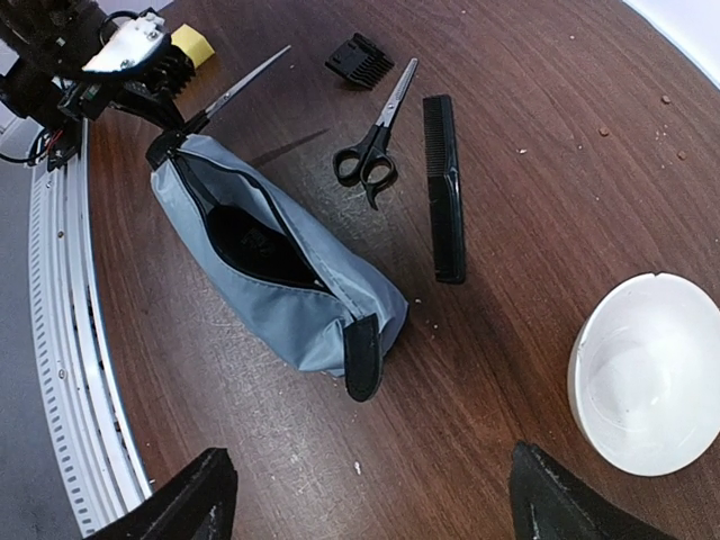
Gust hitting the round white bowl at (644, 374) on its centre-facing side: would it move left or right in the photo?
right

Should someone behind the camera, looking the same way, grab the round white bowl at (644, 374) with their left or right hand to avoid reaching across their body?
right

